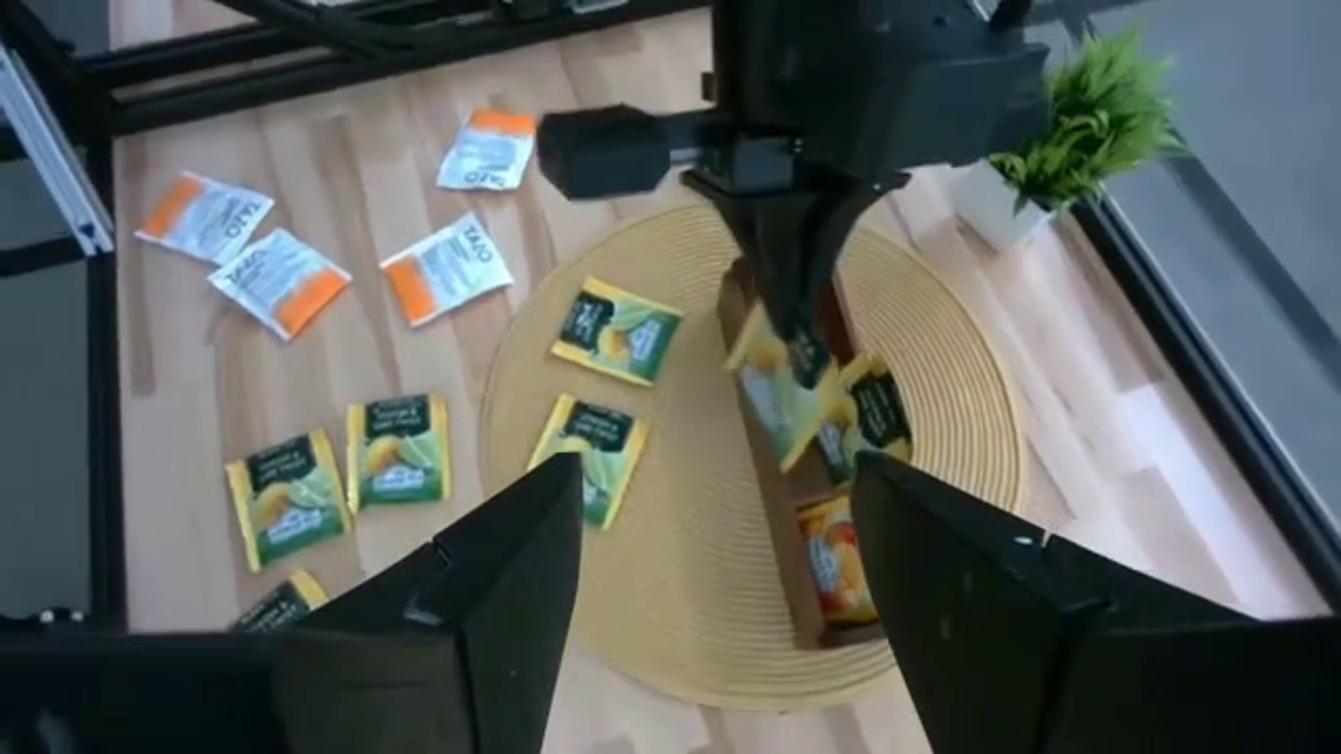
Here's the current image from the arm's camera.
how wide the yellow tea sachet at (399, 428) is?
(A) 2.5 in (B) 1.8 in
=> A
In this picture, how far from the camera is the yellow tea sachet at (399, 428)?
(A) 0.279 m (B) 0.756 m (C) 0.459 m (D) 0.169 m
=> C
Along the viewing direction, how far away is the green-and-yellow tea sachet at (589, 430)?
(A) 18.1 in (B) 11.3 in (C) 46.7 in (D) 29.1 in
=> A
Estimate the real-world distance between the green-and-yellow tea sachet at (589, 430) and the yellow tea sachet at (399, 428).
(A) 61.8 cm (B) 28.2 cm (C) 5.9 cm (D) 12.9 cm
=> D
